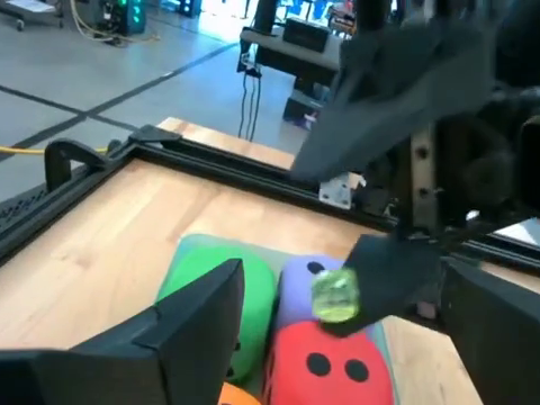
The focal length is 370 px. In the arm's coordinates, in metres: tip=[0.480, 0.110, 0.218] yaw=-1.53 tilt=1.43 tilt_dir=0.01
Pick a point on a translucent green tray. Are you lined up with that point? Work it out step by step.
Translucent green tray: at (276, 258)
Spot straight below the gripper: below the picture
Error right in the picture ≈ -0.002 m
Error up in the picture ≈ 0.189 m
Picture right, in the arm's axes = (cos(yaw), sin(yaw)) = (cos(-1.53), sin(-1.53)) = (0.041, -0.999)
Picture up, in the arm's axes = (-sin(yaw), cos(yaw)) = (0.999, 0.041)
Move = error right * picture right + error up * picture up = -0.002 * (0.041, -0.999) + 0.189 * (0.999, 0.041) = (0.189, 0.010) m
New position = tip + move = (0.480, 0.110) + (0.189, 0.010) = (0.669, 0.120) m
Distance to move = sqrt(0.189^2 + 0.010^2) = 0.189 m
Lined up (within 0.02 m)? 0.189 >= 0.02, so no
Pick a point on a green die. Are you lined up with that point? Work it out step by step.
Green die: at (201, 259)
Spot straight below the gripper: below the picture
Error right in the picture ≈ -0.063 m
Error up in the picture ≈ 0.152 m
Picture right, in the arm's axes = (cos(yaw), sin(yaw)) = (cos(-1.53), sin(-1.53)) = (0.041, -0.999)
Picture up, in the arm's axes = (-sin(yaw), cos(yaw)) = (0.999, 0.041)
Move = error right * picture right + error up * picture up = -0.063 * (0.041, -0.999) + 0.152 * (0.999, 0.041) = (0.149, 0.069) m
New position = tip + move = (0.480, 0.110) + (0.149, 0.069) = (0.629, 0.179) m
Distance to move = sqrt(0.149^2 + 0.069^2) = 0.164 m
Lined up (within 0.02 m)? 0.164 >= 0.02, so no
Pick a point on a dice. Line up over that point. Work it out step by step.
Dice: at (326, 370)
Spot straight below the gripper: below the picture
Error right in the picture ≈ 0.040 m
Error up in the picture ≈ 0.072 m
Picture right, in the arm's axes = (cos(yaw), sin(yaw)) = (cos(-1.53), sin(-1.53)) = (0.041, -0.999)
Picture up, in the arm's axes = (-sin(yaw), cos(yaw)) = (0.999, 0.041)
Move = error right * picture right + error up * picture up = 0.040 * (0.041, -0.999) + 0.072 * (0.999, 0.041) = (0.074, -0.037) m
New position = tip + move = (0.480, 0.110) + (0.074, -0.037) = (0.554, 0.073) m
Distance to move = sqrt(0.074^2 + (-0.037)^2) = 0.083 m
Lined up before moving (within 0.02 m)? 0.083 >= 0.02, so no
